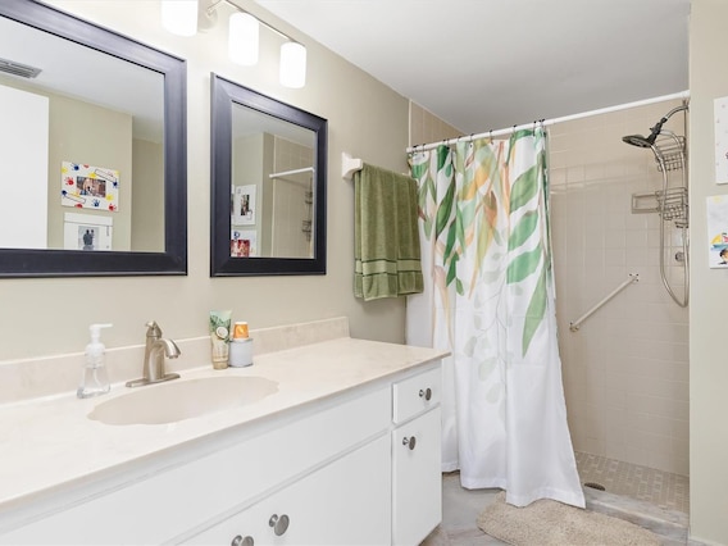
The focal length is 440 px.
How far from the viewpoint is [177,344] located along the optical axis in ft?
4.69

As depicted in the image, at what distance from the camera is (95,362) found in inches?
45.7

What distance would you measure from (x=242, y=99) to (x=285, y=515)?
1406mm

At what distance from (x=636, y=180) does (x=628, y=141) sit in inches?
24.0

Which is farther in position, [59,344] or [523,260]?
[523,260]

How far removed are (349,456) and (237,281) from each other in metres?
0.76

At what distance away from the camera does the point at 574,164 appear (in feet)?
9.58

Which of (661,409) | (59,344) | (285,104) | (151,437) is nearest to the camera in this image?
(151,437)

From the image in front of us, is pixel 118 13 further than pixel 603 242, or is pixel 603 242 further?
pixel 603 242

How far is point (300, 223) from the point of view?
192 centimetres

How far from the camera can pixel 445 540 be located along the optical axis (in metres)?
1.81

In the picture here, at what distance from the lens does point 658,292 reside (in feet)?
8.58

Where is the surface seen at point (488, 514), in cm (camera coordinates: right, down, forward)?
(57, 110, 199)

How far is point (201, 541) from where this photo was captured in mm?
899

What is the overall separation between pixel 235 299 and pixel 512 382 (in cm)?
137

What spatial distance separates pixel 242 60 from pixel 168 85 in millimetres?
283

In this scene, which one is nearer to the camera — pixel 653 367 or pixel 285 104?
pixel 285 104

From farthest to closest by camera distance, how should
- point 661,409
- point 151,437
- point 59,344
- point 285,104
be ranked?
point 661,409 → point 285,104 → point 59,344 → point 151,437

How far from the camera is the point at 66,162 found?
118 cm

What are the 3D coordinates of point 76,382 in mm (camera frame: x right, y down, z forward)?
(-787, 299, 1190)

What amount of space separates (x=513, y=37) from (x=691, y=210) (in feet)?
3.51

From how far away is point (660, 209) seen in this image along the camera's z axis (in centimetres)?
256

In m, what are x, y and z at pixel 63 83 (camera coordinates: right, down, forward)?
(-0.82, -0.52, 1.19)
